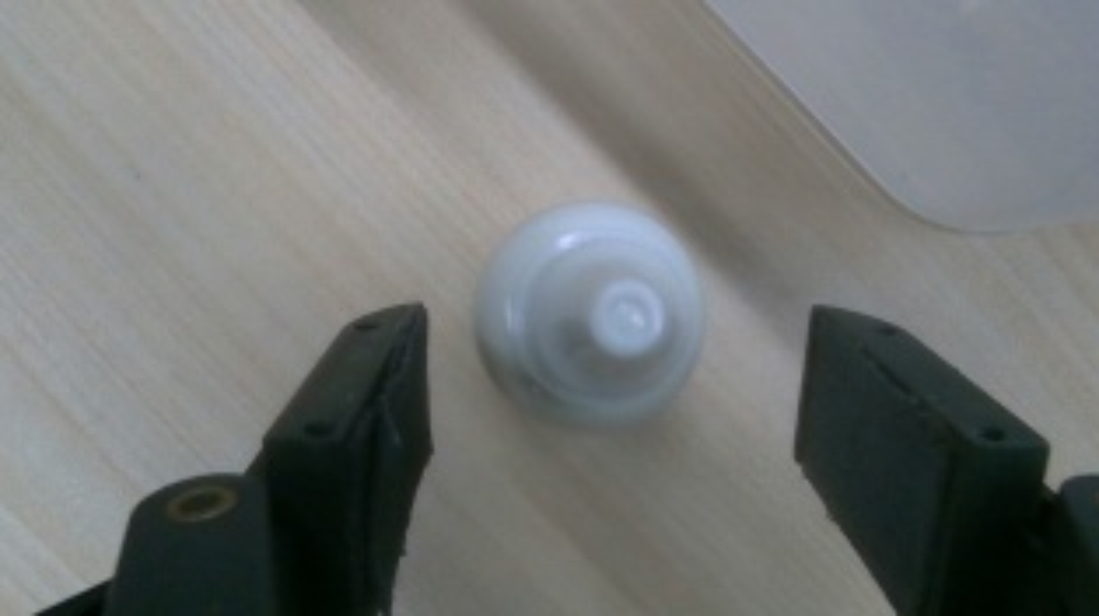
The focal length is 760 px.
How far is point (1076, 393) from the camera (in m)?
0.153
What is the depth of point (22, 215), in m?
0.144
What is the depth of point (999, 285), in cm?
15.2
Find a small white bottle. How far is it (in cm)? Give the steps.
Location: (589, 306)
Edge pixels: (477, 315), (701, 315)
Apparent span = 701 - 477 = 224 px
Real span ≈ 4.3 cm
Distance from the camera = focal length × real span / apparent span = 760 × 4.3 / 224 = 14.6 cm
